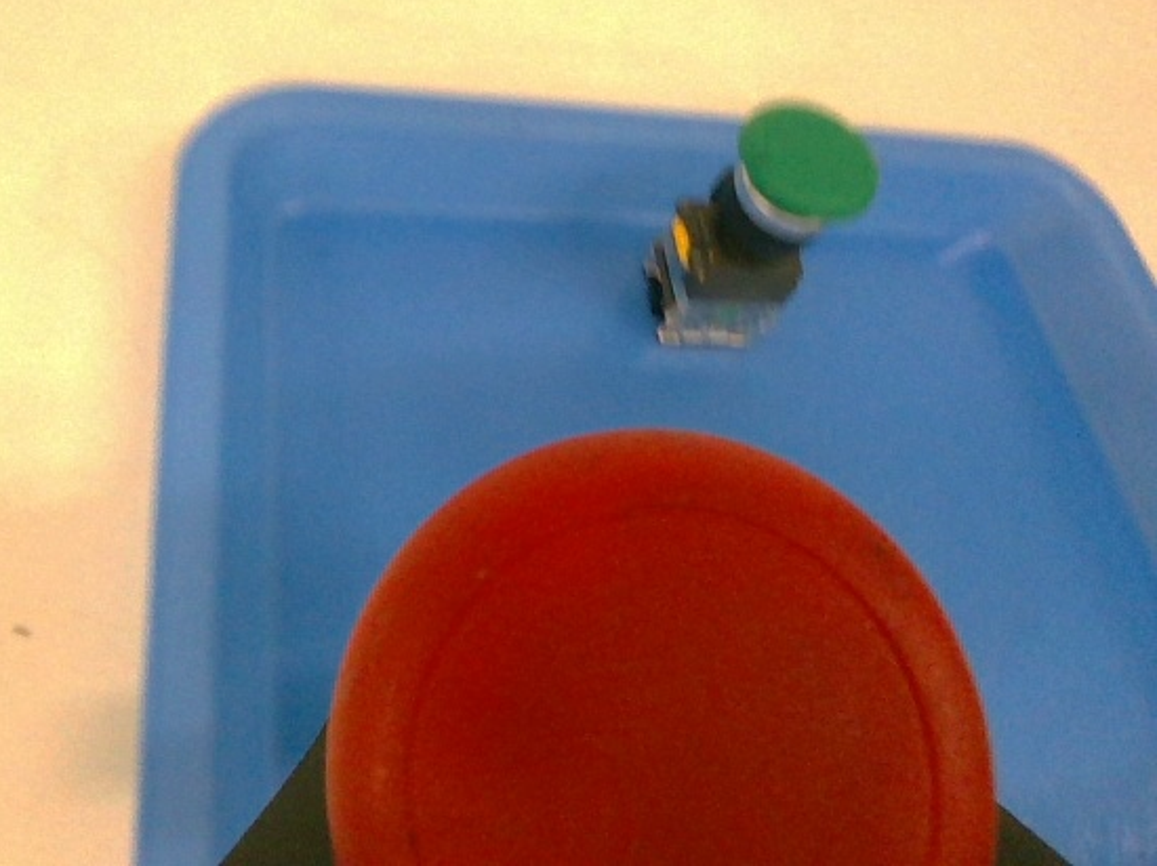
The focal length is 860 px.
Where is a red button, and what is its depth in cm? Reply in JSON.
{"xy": [644, 650], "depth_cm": 6.8}
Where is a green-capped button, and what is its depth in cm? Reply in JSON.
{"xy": [808, 162], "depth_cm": 21.5}
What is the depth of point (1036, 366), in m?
0.309
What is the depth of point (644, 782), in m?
0.065
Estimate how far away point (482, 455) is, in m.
0.239
